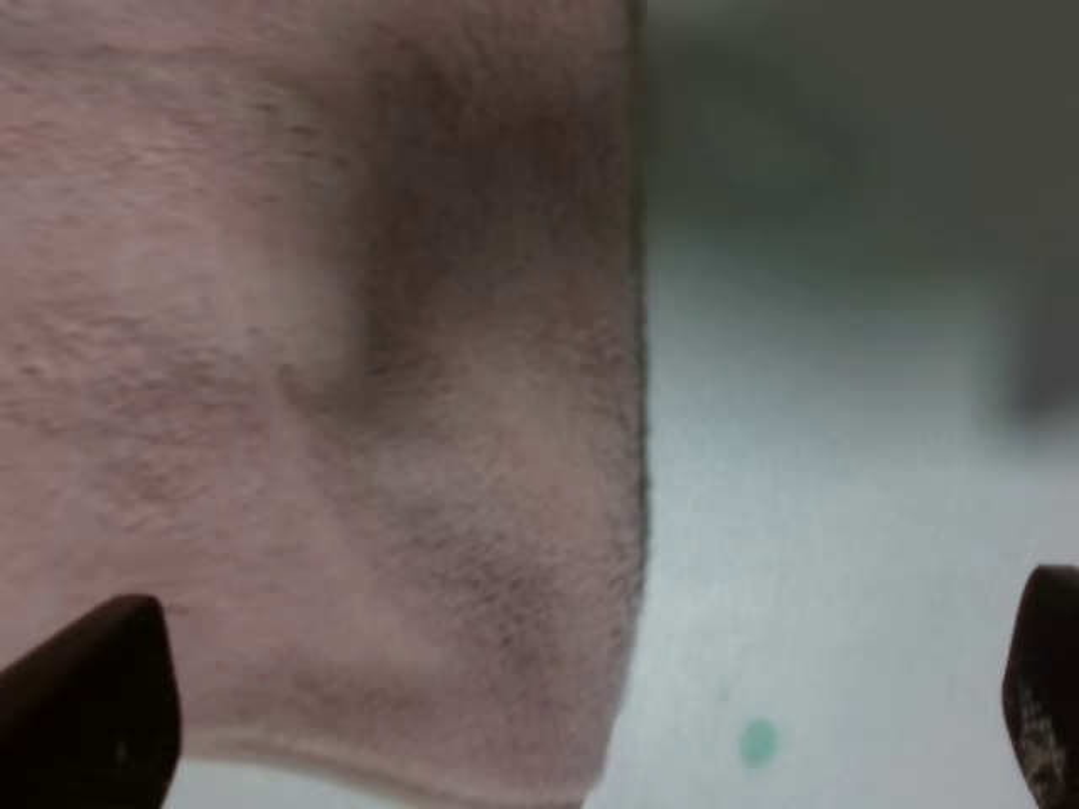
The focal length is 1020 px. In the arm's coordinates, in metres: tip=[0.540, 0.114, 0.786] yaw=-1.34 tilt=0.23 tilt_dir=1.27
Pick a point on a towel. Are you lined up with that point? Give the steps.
Towel: at (321, 285)
Going straight down, the gripper lands at: (624, 512)
Gap right in the image ~ -0.051 m
Gap up in the image ~ 0.037 m
Image right, in the arm's axes = (cos(yaw), sin(yaw)) = (cos(-1.34), sin(-1.34)) = (0.229, -0.973)
Image up, in the arm's axes = (-sin(yaw), cos(yaw)) = (0.973, 0.229)
Move = gap right * image right + gap up * image up = -0.051 * (0.229, -0.973) + 0.037 * (0.973, 0.229) = (0.024, 0.058) m
Goal = tip + move = (0.540, 0.114) + (0.024, 0.058) = (0.564, 0.172) m
Distance to move = sqrt(0.024**2 + 0.058**2) = 0.063 m
Lined up (within 0.02 m)? 0.063 >= 0.02, so no
